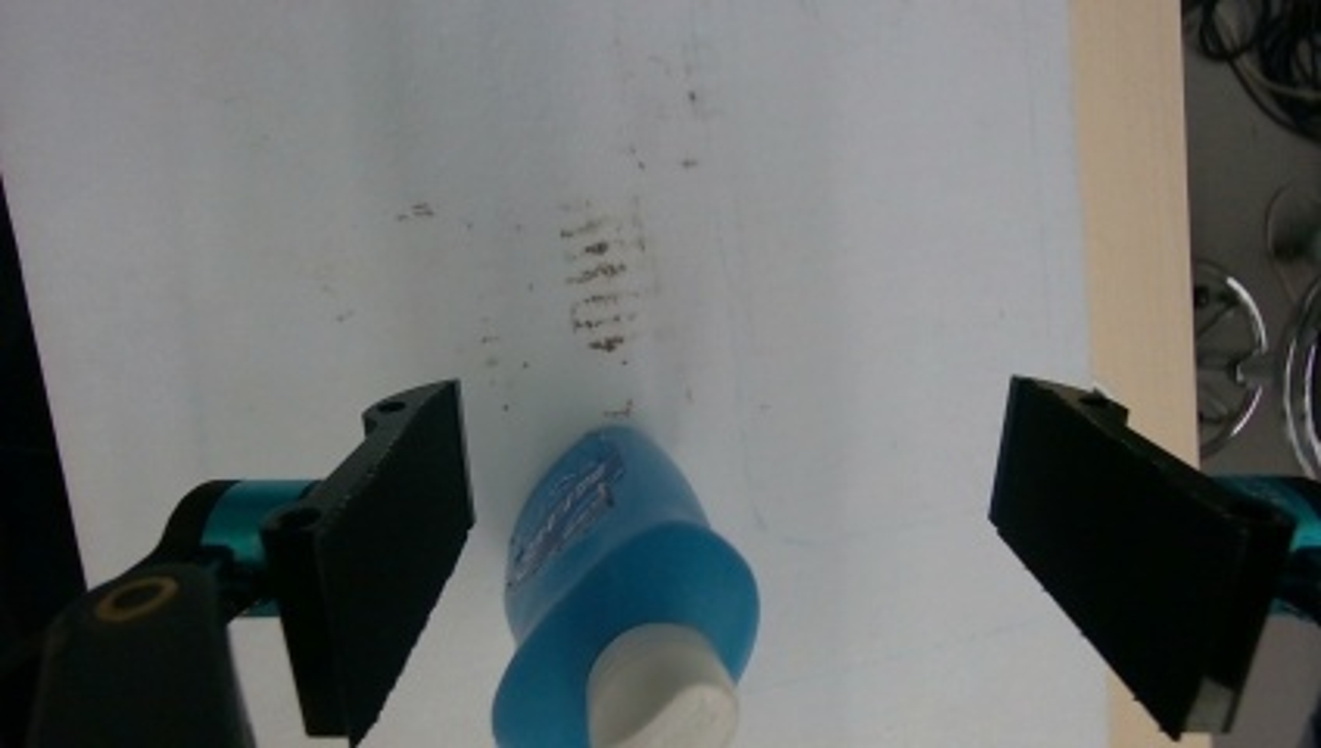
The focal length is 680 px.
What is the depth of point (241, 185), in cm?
29.1
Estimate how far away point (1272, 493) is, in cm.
7.6
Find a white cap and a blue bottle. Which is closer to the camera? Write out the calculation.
White cap: pixel (662, 702), depth ≈ 13.4 cm
Blue bottle: pixel (630, 587), depth ≈ 16.6 cm
Depths: 13.4 < 16.6
Answer: white cap
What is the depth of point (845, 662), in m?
0.364
